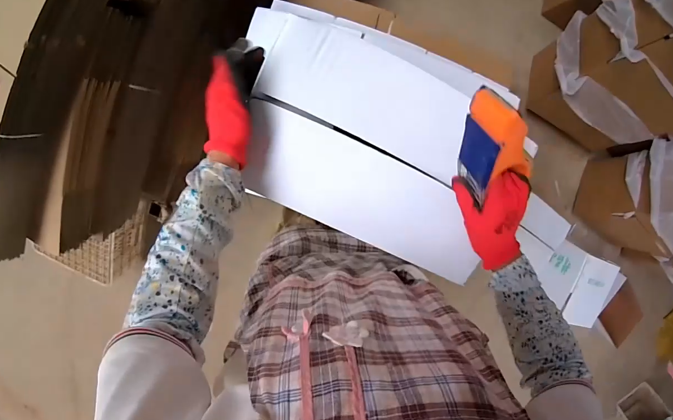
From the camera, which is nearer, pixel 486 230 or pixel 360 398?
pixel 360 398

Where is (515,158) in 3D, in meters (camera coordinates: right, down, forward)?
(0.207, -0.061, 0.358)

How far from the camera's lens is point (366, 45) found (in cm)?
42.4

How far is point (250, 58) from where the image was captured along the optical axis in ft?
1.391

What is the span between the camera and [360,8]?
815mm

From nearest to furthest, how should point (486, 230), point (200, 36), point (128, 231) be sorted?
point (486, 230) → point (200, 36) → point (128, 231)

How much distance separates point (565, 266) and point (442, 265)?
3.284ft

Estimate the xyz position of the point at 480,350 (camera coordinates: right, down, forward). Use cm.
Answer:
(15.2, 14.5, 31.8)

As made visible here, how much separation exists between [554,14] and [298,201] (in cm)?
134.5

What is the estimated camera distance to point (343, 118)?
1.413 feet

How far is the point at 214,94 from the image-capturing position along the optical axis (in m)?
0.374

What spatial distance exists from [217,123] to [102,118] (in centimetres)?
39.7

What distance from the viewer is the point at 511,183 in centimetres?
39.0

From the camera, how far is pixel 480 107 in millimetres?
341

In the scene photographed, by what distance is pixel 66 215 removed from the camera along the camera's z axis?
21.50 inches

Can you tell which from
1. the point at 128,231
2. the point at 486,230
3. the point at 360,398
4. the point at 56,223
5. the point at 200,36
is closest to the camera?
the point at 360,398

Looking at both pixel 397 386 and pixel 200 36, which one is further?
pixel 200 36

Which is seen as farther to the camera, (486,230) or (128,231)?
(128,231)

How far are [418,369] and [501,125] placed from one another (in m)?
0.249

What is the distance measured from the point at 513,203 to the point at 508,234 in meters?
0.044

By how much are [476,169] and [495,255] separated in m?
0.122

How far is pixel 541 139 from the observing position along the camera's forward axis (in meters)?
1.296

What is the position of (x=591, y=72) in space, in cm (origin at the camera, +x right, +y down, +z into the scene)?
(80.3, -44.1, 79.8)
